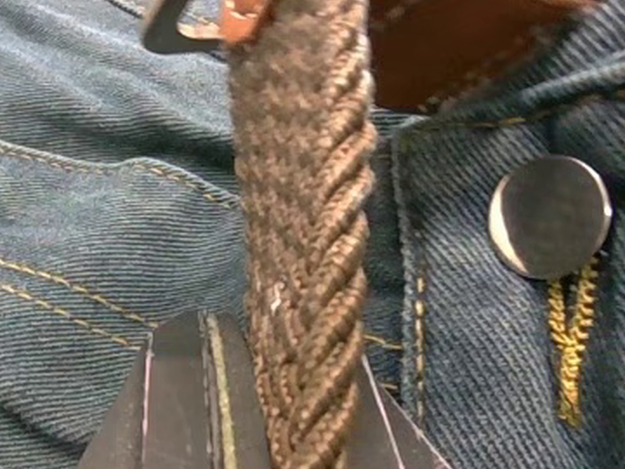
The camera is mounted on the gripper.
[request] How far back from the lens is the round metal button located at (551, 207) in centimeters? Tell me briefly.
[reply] Somewhere near 9.1 cm.
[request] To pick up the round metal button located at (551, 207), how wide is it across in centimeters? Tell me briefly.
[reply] roughly 1.6 cm
